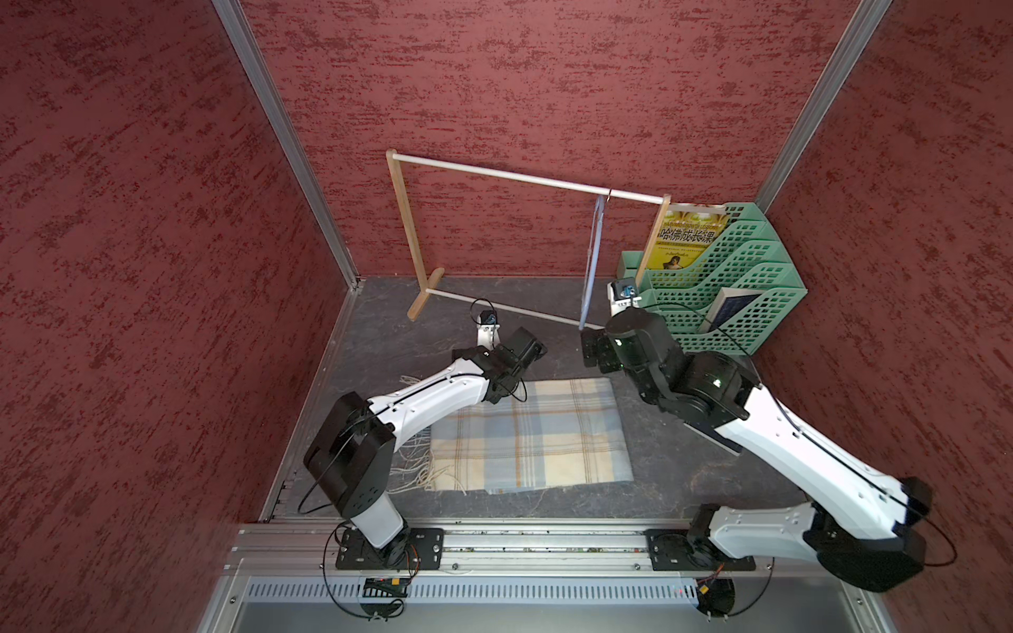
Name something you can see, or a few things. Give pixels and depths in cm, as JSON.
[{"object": "yellow book in organizer", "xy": [674, 249], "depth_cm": 111.3}]
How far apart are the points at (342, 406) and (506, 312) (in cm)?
70.5
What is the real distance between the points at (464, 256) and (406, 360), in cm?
38.0
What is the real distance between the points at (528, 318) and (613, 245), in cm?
34.8
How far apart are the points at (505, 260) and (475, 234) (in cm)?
13.6
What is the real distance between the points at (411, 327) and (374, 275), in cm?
28.0
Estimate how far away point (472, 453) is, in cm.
85.6
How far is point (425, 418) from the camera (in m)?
0.513
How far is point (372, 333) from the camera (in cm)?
110.0
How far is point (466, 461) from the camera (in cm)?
84.4
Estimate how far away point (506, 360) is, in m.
0.671
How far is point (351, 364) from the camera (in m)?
1.041
